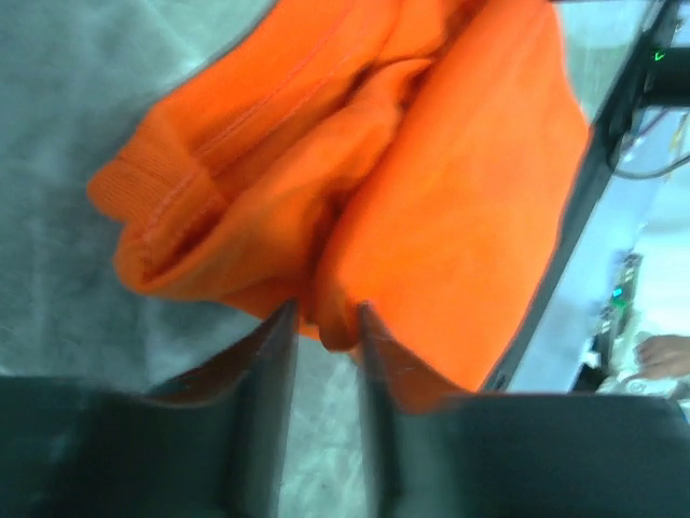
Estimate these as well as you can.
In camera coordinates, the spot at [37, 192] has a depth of 0.10 meters.
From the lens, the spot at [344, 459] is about 0.25 meters away.
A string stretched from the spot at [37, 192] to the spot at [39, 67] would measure 0.03 meters.
